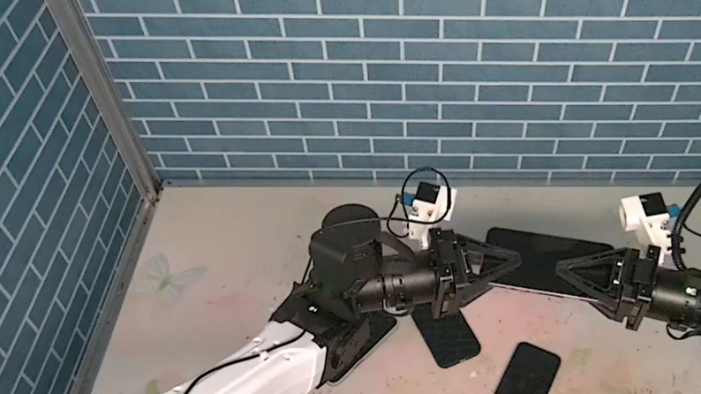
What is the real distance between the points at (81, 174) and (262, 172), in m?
0.32
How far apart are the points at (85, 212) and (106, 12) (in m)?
0.32
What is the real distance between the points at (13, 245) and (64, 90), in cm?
27.3
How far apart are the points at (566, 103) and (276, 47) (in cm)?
49.7
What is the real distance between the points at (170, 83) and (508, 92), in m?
0.57
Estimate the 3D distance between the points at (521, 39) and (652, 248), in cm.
50.1
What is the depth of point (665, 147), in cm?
120.9
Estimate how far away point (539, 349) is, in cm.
101.2
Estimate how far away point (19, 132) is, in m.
0.89
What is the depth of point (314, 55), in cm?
105.6
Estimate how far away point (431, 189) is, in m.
0.75
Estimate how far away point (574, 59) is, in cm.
106.0
